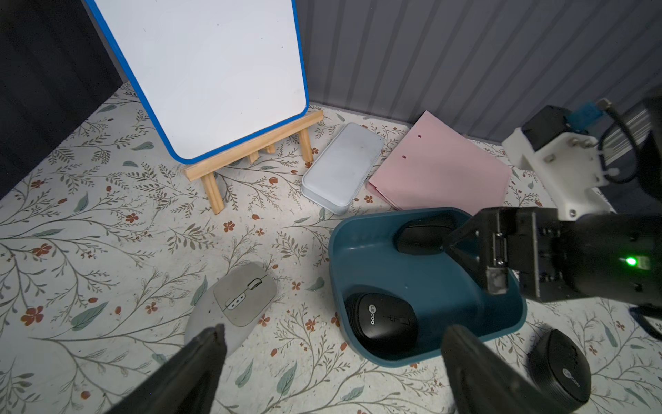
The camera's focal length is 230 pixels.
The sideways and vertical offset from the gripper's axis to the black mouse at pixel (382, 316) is 0.06 m to the right and 0.15 m down.
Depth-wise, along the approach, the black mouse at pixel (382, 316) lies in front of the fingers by 0.13 m.
